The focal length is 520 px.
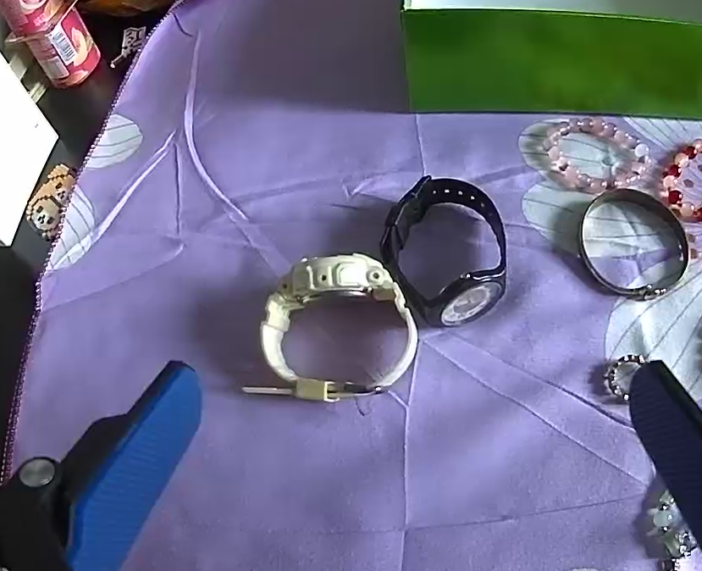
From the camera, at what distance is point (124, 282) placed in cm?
26.9

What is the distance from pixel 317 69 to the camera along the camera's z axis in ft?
1.05

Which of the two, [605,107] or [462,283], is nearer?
[462,283]

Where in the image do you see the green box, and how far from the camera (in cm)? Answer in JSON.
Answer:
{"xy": [610, 52], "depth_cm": 22.6}

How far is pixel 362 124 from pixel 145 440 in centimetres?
24.0

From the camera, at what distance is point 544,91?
262 millimetres

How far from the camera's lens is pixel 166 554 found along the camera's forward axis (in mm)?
204

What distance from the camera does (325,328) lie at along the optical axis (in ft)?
0.79

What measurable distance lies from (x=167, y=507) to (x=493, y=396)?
15.5 cm

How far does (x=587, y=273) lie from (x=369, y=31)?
22.4 centimetres

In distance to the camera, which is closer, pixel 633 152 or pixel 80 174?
pixel 633 152

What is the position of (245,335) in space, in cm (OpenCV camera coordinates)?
(-5.0, 2.4, 24.5)

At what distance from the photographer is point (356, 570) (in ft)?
0.63

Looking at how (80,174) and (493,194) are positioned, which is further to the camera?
(80,174)

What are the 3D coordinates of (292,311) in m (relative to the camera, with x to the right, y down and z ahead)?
(-0.028, 0.012, 0.247)

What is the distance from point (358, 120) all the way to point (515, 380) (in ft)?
0.57

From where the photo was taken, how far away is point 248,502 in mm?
210

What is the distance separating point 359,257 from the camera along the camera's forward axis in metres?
0.21
